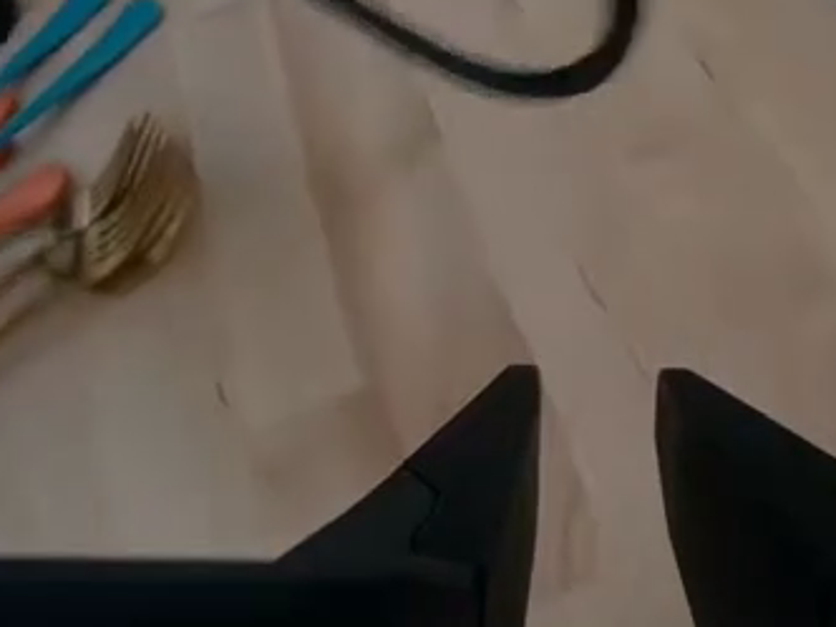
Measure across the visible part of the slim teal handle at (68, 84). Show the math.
True size ≈ 8.7 cm
Edge pixels: (2, 147), (156, 2)
Apparent size = sqrt((156 - 2)^2 + (147 - 2)^2) = 212 px
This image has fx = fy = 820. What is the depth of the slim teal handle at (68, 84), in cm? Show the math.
Depth = focal length * true size / apparent size = 820 * 8.7 / 212 = 33.7 cm
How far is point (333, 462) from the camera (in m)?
0.246
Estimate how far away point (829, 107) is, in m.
0.266
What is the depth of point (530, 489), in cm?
8.5
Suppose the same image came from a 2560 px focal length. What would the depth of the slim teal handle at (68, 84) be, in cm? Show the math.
Depth = focal length * true size / apparent size = 2560 * 8.7 / 212 = 105.1 cm
